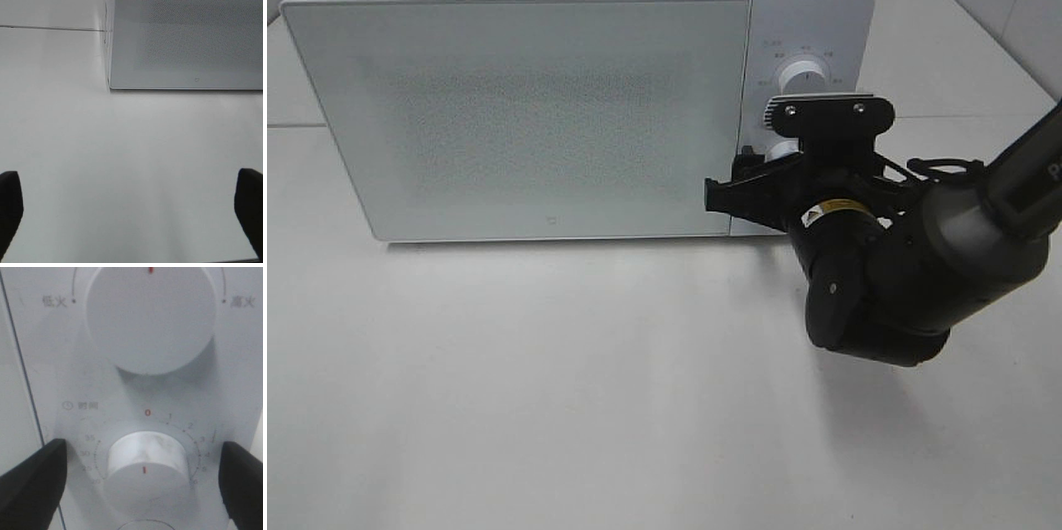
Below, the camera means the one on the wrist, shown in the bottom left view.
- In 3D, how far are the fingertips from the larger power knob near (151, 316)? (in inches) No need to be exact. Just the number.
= 3
